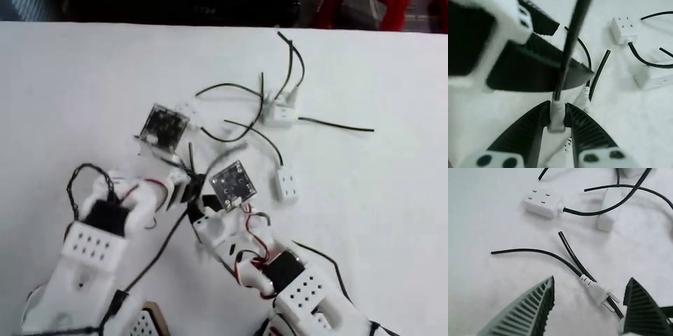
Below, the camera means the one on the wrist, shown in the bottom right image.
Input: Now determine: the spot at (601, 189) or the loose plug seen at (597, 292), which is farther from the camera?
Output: The spot at (601, 189).
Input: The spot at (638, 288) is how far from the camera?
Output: Around 105 mm.
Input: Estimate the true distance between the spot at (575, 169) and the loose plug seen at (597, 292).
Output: Around 189 mm.
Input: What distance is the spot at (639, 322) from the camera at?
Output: Around 85 mm.
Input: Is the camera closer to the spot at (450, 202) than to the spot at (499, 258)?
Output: No.
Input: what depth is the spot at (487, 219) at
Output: Around 273 mm.
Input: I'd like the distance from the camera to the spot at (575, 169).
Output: Around 281 mm.
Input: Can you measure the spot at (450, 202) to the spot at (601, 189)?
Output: Around 234 mm.
